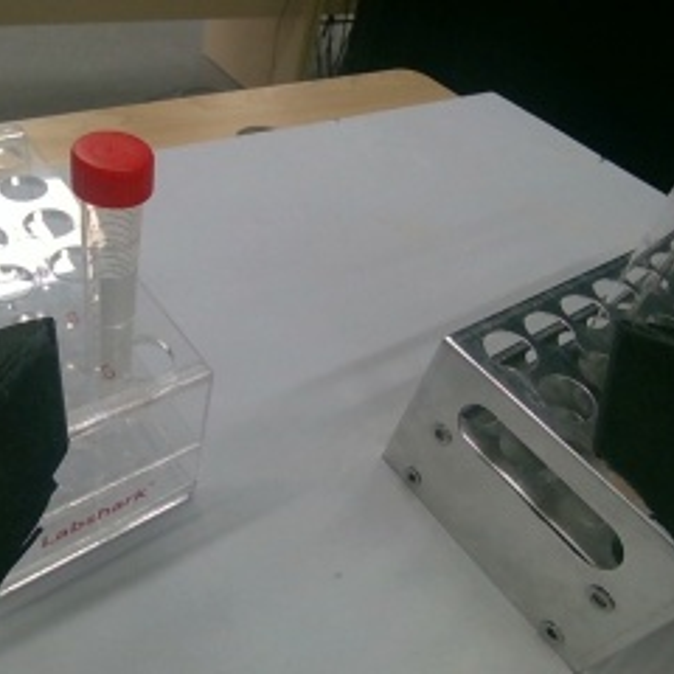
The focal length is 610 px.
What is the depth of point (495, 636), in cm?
21.2
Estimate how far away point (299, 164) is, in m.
0.42
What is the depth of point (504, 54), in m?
1.12
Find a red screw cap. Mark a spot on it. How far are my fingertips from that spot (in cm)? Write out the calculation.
Where the fingertips would meet: pixel (320, 347), depth ~ 11.2 cm
Red screw cap: pixel (110, 169), depth ~ 14.9 cm
Ahead = object depth - fingertip depth = 14.9 - 11.2 = 3.7 cm
Right of the fingertips ~ -4.8 cm
Down from the fingertips ~ -4.3 cm
Straight-line distance = sqrt(ahead**2 + right**2 + down**2) = sqrt(3.7**2 + (-4.8)**2 + (-4.3)**2) = 7.4 cm
